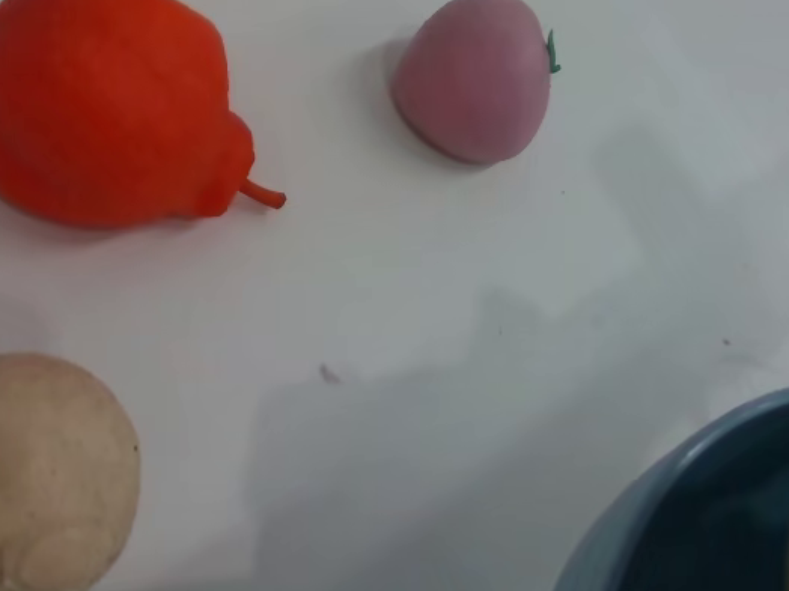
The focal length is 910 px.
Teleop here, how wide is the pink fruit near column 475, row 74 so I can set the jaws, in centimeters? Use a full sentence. The pink fruit near column 475, row 74 has a width of 5.5 centimeters.
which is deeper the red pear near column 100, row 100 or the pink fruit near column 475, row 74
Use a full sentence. Looking at the red pear near column 100, row 100 and the pink fruit near column 475, row 74, the one further back is the pink fruit.
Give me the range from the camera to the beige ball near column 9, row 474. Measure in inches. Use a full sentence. The camera sees the beige ball near column 9, row 474 at a depth of 8.0 inches.
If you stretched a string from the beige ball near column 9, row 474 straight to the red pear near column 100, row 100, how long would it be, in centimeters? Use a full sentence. In the real scene, the beige ball near column 9, row 474 and the red pear near column 100, row 100 are separated by 9.8 centimeters, point to point.
